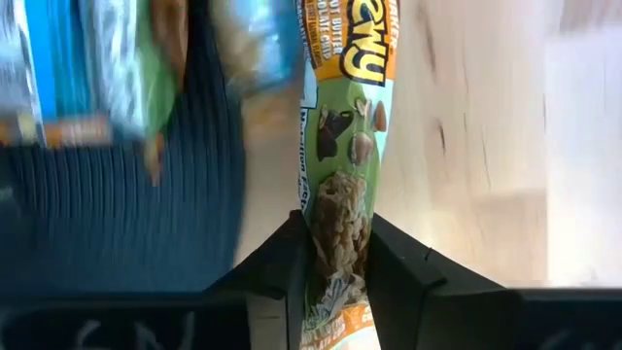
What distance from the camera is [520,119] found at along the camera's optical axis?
0.373 feet

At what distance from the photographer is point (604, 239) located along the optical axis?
12.2 centimetres

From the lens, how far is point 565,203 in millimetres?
120

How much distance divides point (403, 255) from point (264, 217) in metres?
0.071

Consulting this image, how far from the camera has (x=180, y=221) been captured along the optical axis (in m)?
0.131

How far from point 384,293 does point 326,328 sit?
0.067 ft

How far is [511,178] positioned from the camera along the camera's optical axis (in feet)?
0.391

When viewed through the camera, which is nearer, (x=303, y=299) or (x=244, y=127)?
(x=303, y=299)

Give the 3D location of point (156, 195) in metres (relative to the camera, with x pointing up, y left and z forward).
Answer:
(-0.009, 0.062, 0.129)

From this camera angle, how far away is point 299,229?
0.087 m

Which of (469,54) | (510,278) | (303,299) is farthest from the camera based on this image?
(510,278)

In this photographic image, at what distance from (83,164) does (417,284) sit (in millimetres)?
133

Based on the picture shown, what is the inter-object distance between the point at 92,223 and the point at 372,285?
0.394ft

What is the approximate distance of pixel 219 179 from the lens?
0.125m

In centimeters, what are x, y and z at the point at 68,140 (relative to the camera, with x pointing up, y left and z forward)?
(1.2, 9.0, 11.7)

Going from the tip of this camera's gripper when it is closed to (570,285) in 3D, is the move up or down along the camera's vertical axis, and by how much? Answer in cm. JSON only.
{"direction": "down", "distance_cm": 2.7}

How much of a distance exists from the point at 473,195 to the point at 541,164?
0.026 meters

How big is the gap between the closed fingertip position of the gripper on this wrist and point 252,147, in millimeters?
46

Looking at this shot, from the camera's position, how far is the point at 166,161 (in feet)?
0.409

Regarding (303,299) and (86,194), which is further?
(86,194)

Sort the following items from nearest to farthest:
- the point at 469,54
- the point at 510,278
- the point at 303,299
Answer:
the point at 303,299 → the point at 469,54 → the point at 510,278

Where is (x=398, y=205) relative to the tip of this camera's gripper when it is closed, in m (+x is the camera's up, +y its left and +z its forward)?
(0.006, -0.025, 0.016)

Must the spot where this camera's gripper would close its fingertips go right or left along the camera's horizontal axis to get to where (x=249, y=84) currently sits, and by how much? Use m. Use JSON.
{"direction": "left", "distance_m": 0.028}

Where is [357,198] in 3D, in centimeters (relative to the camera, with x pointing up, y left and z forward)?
(-0.7, -1.2, 8.2)

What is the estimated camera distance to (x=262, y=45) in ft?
0.285

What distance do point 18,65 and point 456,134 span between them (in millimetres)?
145
